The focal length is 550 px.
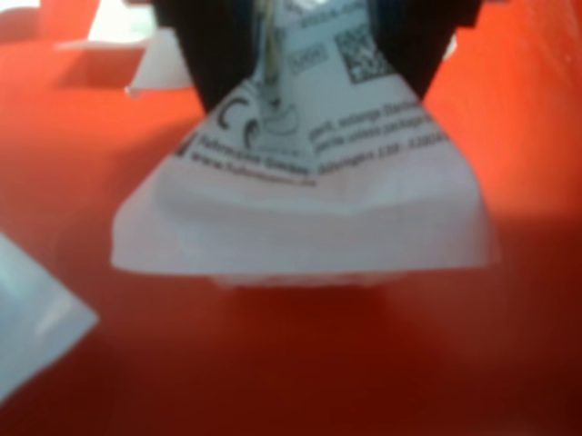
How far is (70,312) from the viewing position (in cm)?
9.3

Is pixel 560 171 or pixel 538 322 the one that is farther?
pixel 560 171

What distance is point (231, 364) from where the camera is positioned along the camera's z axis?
0.097m

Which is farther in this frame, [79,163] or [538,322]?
[79,163]

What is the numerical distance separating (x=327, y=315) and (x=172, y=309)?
0.095 feet

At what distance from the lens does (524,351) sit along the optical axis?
9.9 centimetres

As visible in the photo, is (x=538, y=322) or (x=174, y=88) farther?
(x=174, y=88)

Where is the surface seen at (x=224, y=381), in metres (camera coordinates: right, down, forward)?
(-0.012, 0.029, 0.095)

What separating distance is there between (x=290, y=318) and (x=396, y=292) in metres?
0.021

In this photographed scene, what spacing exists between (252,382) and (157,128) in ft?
0.210

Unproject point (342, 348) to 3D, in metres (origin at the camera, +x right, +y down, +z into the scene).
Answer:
(0.009, 0.024, 0.099)

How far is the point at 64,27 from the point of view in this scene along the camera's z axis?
0.149 metres

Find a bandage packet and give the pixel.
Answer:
(318,181)

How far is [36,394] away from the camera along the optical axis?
0.308 feet

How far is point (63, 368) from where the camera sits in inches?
3.80

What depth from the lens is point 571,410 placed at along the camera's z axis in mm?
93

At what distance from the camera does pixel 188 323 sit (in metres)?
0.101
